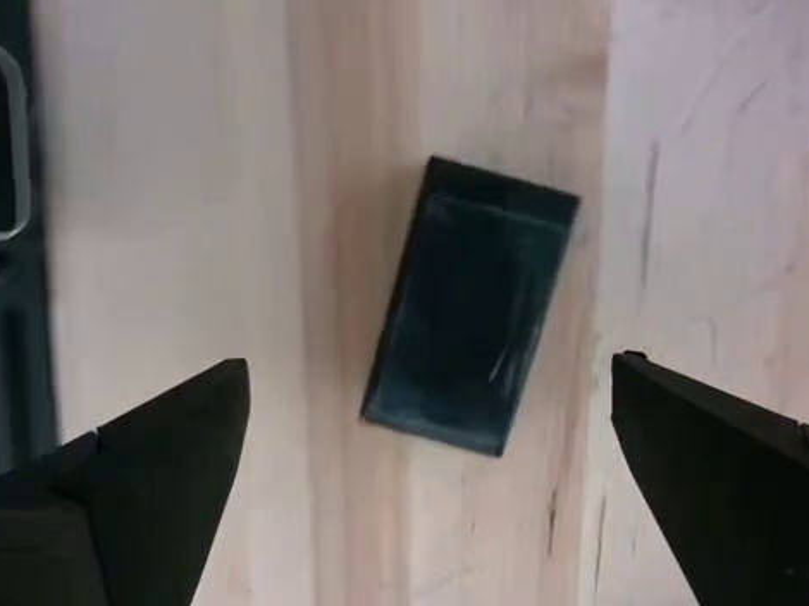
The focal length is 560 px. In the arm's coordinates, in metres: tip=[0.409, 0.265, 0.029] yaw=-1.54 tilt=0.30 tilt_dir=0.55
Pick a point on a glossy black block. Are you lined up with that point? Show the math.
Glossy black block: pixel (470, 305)
Where the gripper would land: (448, 368)
Gap right in the image: about 0.004 m
Gap up in the image: about 0.014 m
Image right, in the arm's axes = (cos(yaw), sin(yaw)) = (cos(-1.54), sin(-1.54)) = (0.031, -1.000)
Image up, in the arm's axes = (-sin(yaw), cos(yaw)) = (1.000, 0.031)
Move = gap right * image right + gap up * image up = 0.004 * (0.031, -1.000) + 0.014 * (1.000, 0.031) = (0.014, -0.004) m
Target = tip + move = (0.409, 0.265) + (0.014, -0.004) = (0.423, 0.261) m
Distance to move = sqrt(0.014^2 + (-0.004)^2) = 0.015 m
Lined up (within 0.02 m)? 0.015 < 0.02, so yes
